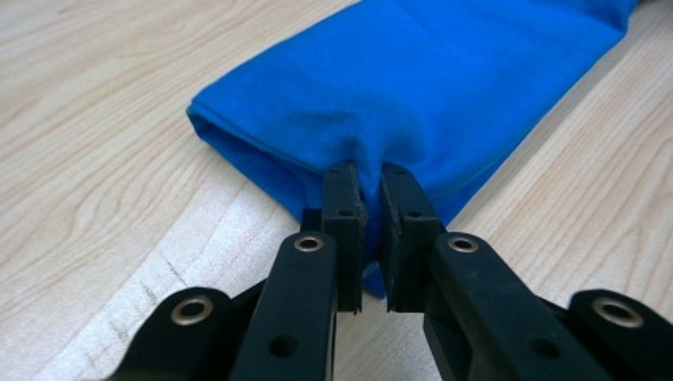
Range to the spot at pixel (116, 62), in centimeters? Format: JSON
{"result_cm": 17.8}
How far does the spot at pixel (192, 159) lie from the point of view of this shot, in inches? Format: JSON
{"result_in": 5.8}
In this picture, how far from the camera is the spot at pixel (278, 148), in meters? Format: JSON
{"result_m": 0.126}
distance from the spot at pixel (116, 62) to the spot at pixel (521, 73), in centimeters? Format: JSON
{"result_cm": 20.6}
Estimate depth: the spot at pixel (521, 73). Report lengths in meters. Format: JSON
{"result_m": 0.169}
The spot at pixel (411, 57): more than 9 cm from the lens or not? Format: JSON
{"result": true}
